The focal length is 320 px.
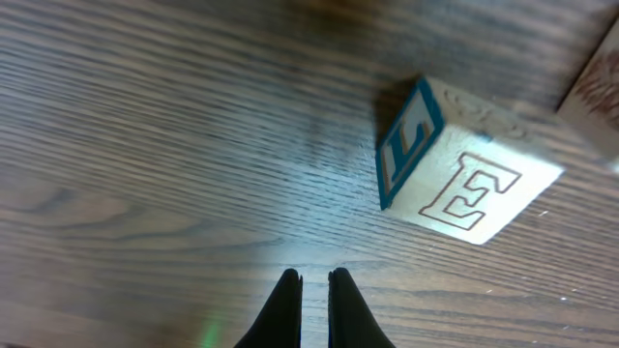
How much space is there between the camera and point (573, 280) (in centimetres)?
13.4

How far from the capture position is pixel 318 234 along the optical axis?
0.437ft

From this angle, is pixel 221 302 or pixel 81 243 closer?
pixel 81 243

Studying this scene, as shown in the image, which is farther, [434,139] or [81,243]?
[81,243]

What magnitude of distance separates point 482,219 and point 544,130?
3.9cm

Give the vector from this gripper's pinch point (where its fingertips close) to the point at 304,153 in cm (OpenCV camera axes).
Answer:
(-0.1, -4.1, 1.4)

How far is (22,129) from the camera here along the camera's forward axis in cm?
11.5

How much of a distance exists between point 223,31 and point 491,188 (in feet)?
0.265

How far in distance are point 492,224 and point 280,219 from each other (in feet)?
0.255

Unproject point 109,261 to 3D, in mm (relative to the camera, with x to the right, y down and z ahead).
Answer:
(-105, 45, 162)

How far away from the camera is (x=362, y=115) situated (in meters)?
0.098

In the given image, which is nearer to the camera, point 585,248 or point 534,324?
point 585,248

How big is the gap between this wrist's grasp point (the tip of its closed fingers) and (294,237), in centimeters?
4.1

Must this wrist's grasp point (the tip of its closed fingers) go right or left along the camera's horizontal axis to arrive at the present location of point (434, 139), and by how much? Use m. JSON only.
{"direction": "right", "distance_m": 0.029}

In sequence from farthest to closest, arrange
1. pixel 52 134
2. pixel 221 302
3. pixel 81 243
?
pixel 221 302 → pixel 81 243 → pixel 52 134

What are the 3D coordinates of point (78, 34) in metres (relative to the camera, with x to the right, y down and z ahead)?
(-0.068, -0.041, 0.092)

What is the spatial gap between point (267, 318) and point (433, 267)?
0.097 metres

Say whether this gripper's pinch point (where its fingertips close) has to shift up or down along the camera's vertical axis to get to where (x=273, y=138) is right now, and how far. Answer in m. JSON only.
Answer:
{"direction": "up", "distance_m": 0.046}

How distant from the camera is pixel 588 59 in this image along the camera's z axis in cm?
8.2

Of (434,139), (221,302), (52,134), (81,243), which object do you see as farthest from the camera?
(221,302)

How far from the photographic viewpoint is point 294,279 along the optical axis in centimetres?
8.5

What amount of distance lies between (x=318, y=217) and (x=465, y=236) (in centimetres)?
5.7

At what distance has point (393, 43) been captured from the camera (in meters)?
0.084

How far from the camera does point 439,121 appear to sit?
0.071 metres

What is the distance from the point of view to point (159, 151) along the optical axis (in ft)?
0.378

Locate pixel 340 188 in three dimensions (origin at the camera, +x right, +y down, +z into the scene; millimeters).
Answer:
(11, 5, 117)

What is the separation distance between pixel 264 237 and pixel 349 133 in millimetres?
63
